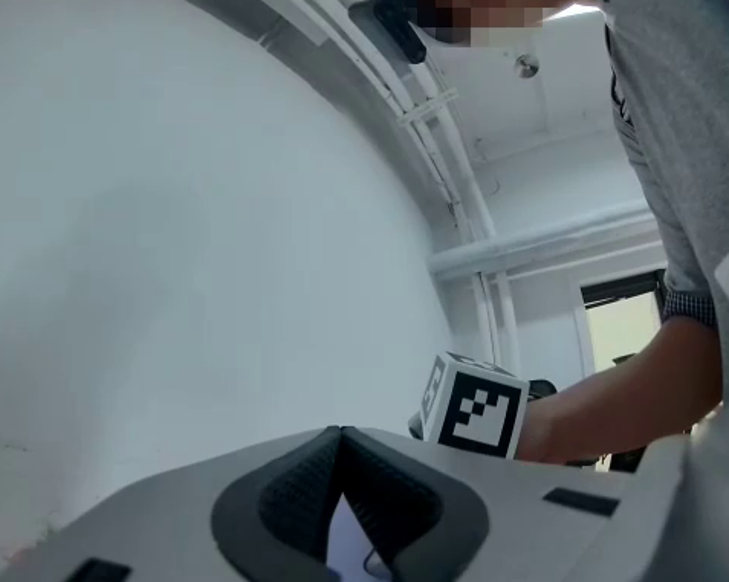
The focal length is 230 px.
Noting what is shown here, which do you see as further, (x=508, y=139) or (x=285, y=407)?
(x=508, y=139)

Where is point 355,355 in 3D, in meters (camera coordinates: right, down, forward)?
(-0.030, 0.225, 0.788)

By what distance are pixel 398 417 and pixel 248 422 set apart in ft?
2.405

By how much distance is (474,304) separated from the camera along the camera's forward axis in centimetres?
200.5

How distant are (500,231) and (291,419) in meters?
2.269

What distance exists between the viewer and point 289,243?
658 millimetres

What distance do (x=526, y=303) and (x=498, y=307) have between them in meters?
0.249

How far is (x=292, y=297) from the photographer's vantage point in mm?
613

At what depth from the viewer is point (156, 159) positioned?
0.362 meters

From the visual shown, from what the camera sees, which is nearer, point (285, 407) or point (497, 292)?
point (285, 407)

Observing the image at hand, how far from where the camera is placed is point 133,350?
25.9cm

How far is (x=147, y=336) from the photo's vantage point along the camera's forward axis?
285 mm

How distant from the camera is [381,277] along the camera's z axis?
43.71 inches

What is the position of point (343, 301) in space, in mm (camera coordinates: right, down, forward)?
(-75, 37, 806)

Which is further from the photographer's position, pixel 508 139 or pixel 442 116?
pixel 508 139

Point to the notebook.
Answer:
[358,578]

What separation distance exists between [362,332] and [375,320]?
118 mm

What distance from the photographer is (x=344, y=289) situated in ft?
2.725
